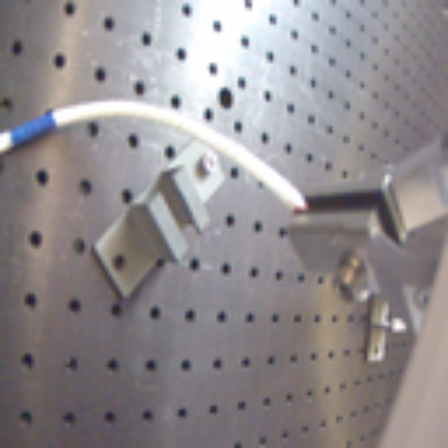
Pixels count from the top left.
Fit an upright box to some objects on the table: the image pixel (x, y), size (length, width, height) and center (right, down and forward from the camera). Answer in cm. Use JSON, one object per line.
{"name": "gray metal bracket", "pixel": [152, 229], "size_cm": [8.6, 3.0, 2.9], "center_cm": [-3.0, -0.6, 20.4]}

